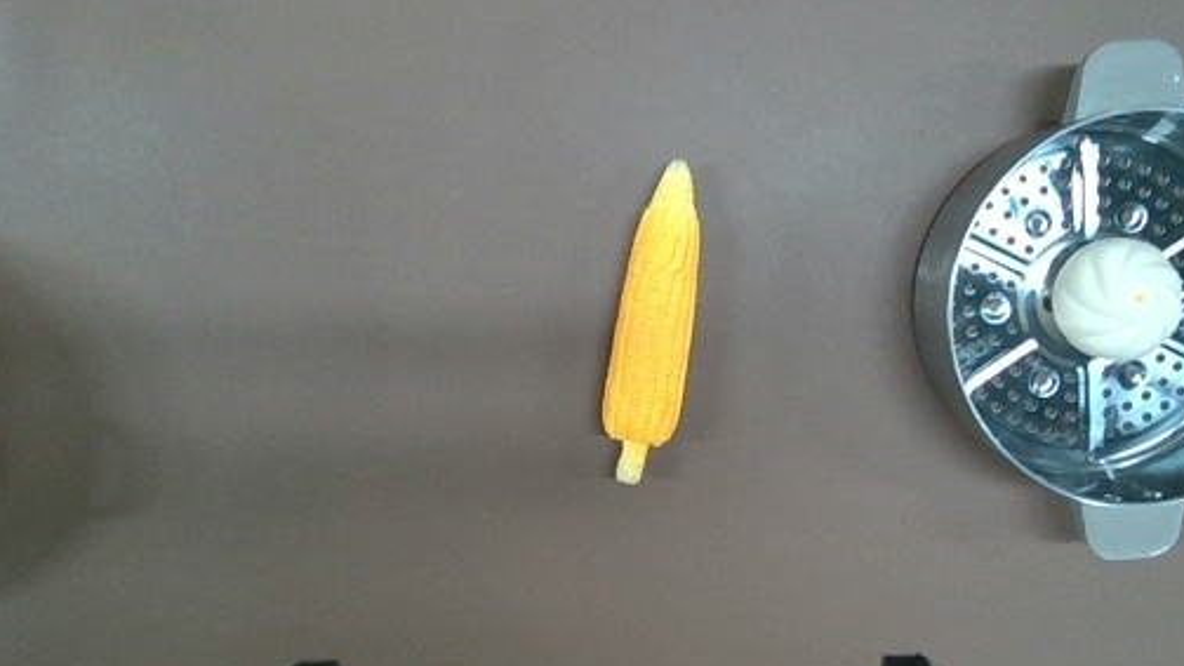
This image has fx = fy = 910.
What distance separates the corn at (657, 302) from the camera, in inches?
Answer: 22.0 inches
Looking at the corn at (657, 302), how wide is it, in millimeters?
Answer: 47 millimeters
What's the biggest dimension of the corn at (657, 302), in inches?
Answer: 8.2 inches
